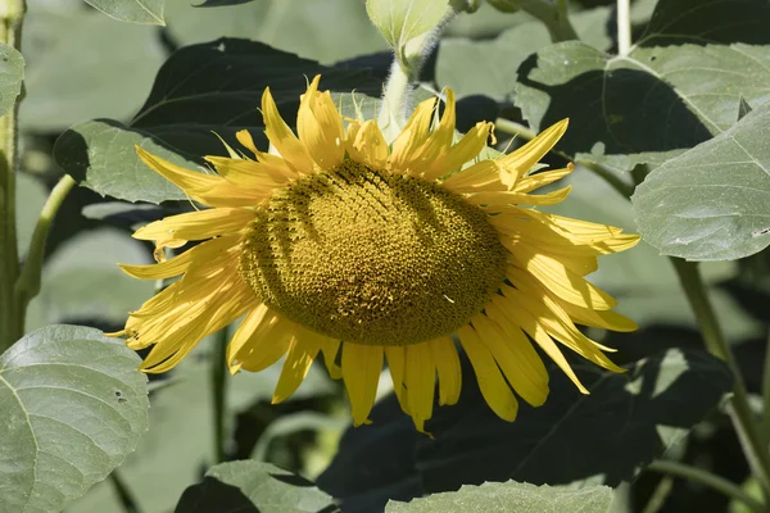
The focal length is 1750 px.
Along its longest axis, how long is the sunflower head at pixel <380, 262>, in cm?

23

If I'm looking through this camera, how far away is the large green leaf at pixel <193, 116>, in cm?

91

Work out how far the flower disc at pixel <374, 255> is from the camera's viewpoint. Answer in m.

0.80

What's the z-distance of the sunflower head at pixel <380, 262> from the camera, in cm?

80

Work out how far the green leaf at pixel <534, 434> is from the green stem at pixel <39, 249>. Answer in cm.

28

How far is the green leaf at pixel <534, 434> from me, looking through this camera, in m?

0.94

